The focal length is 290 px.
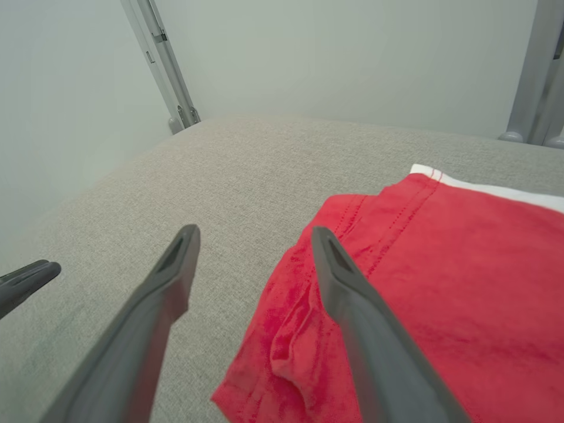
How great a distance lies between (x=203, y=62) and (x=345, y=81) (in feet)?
1.575

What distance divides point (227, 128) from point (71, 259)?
0.962 feet

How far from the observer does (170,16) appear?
0.837 m

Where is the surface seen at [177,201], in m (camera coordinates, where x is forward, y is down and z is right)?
(0.321, -0.011, -0.120)

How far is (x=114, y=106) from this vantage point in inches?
32.20

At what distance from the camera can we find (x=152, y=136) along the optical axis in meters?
0.957

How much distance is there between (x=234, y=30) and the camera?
74.1cm

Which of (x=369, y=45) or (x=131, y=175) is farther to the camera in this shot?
(x=369, y=45)

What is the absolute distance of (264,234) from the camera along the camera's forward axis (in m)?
0.253

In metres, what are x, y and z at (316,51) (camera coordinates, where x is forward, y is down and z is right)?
(0.656, -0.357, 0.077)

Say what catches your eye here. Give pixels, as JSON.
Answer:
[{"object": "garment", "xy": [456, 294]}]

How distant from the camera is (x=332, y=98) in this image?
70.2 cm

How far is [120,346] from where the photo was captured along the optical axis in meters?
0.057

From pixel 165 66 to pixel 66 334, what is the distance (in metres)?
0.934

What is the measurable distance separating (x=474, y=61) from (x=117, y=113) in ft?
2.946

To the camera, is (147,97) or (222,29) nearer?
(222,29)

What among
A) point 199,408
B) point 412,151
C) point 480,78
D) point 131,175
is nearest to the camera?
point 199,408

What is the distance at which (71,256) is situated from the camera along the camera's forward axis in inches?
11.38
